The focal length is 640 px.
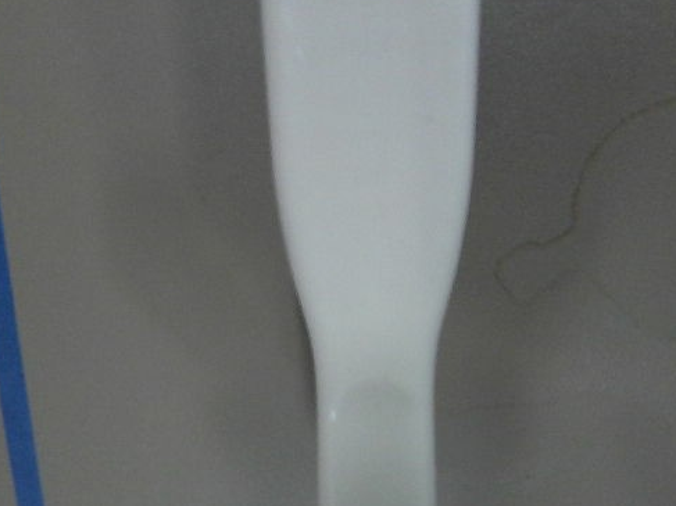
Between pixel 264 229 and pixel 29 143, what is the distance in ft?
0.244

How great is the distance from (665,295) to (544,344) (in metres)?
0.035

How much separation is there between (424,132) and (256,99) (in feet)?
0.232

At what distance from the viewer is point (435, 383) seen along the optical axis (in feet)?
0.636

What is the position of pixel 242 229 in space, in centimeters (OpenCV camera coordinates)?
(-2.8, -0.7, 18.8)

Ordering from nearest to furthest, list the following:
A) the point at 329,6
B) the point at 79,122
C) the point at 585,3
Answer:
the point at 329,6
the point at 585,3
the point at 79,122

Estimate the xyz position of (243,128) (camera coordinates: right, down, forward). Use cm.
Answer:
(-2.7, -3.5, 18.1)

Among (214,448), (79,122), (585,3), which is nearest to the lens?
(585,3)

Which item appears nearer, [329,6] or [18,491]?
[329,6]

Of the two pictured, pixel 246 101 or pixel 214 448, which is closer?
pixel 246 101

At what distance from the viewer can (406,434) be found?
128 millimetres

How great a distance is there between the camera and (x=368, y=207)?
12.4cm

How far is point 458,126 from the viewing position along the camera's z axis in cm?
12.7

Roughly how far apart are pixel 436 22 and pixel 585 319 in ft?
0.337

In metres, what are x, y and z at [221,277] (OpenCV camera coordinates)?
(-0.035, 0.008, 0.193)

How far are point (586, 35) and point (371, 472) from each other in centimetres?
12.0

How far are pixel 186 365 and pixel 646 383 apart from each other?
13.8 cm

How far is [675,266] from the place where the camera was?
179mm

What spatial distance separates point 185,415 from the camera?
8.10 inches

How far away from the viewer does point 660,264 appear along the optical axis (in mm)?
179

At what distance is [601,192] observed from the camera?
0.576ft

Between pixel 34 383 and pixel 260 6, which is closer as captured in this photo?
pixel 260 6

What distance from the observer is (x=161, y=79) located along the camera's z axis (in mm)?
180
